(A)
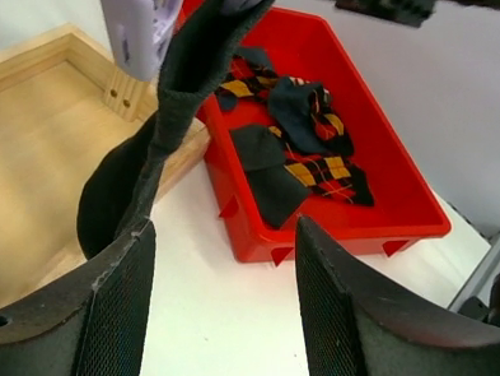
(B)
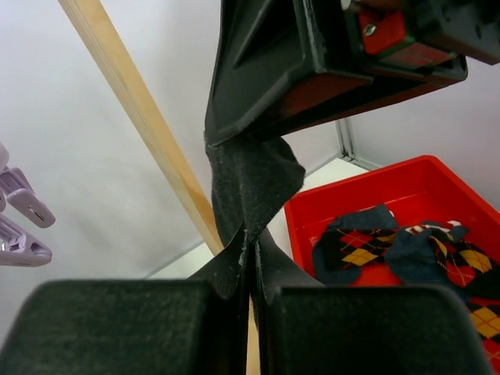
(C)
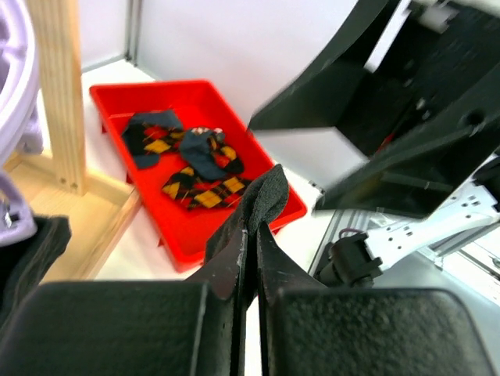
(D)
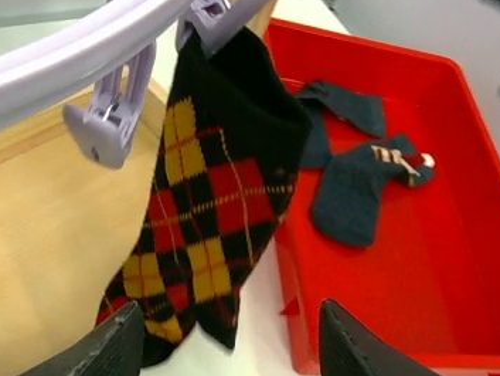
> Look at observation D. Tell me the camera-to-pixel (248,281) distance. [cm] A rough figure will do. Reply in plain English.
I'd say 55cm.
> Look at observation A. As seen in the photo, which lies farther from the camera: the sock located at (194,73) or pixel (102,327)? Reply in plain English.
The sock located at (194,73) is more distant.
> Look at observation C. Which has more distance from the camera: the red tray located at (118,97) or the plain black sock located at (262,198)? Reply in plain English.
I think the red tray.
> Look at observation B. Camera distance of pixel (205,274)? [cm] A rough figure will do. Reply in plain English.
Its depth is about 8cm.
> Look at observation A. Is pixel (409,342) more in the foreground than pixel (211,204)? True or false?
True.
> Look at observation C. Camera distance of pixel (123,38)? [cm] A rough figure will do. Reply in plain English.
Around 84cm.
